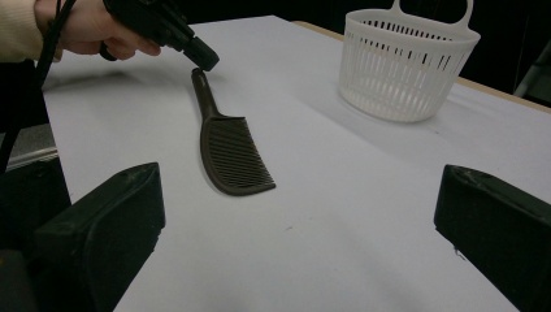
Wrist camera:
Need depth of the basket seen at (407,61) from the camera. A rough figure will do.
Close to 0.28m.
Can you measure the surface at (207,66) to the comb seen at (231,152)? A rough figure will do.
Close to 0.16m.
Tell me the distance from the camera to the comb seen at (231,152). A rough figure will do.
Depth: 0.26m.
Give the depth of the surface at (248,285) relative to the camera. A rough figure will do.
0.17m from the camera.
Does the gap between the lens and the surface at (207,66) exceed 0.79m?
nope
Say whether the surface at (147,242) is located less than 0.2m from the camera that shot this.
yep
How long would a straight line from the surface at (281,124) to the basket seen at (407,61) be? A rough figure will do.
Close to 0.14m.
